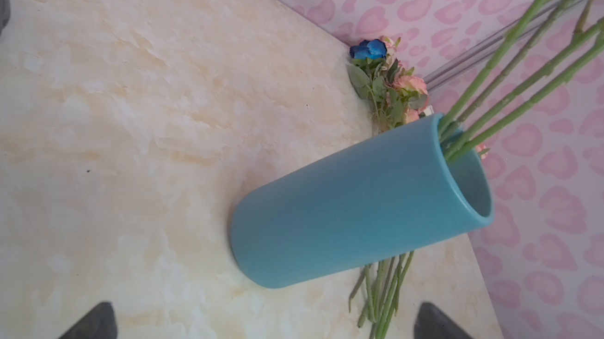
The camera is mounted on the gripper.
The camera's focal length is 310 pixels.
1. Would `dist(the blue vase) < dist(the deep blue rose near (371, 48))` evaluate to true, with dist measured from the camera?
[A] yes
[B] no
A
2. Which direction should the deep blue rose near (371, 48) be pushed, away from the camera or toward the camera, so it ends up the same distance from the lens as the blue vase?
[A] toward the camera
[B] away from the camera
A
